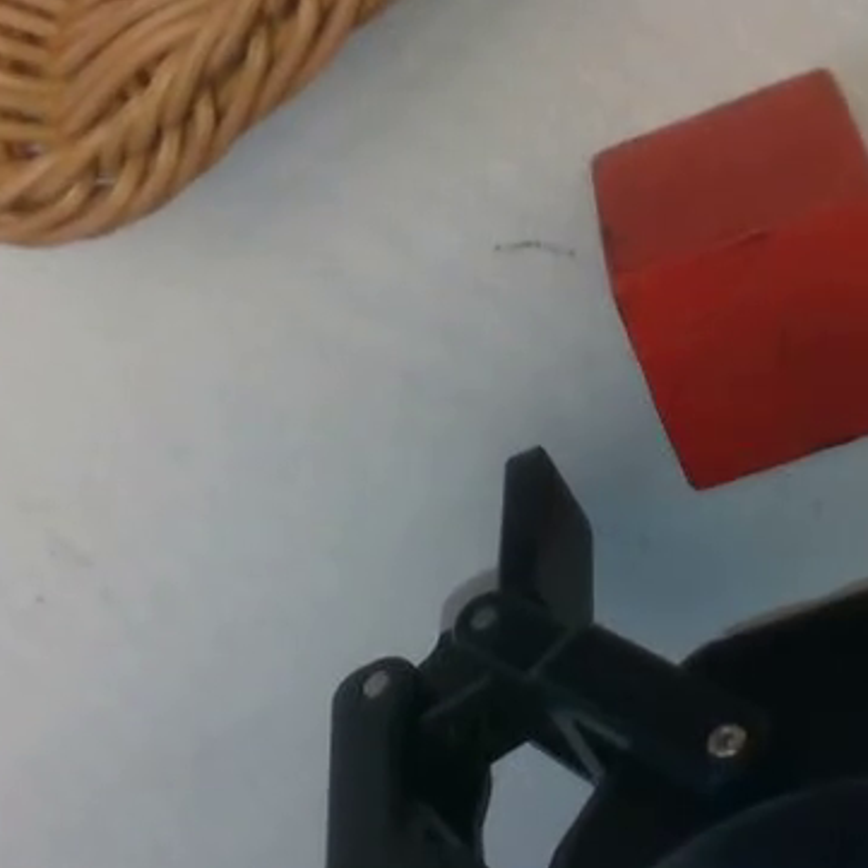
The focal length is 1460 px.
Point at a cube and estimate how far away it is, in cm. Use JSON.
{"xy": [763, 275], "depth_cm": 24.6}
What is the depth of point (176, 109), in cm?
20.3
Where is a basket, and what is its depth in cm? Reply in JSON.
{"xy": [68, 104], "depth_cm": 21.4}
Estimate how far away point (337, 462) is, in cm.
32.6
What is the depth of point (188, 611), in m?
0.352
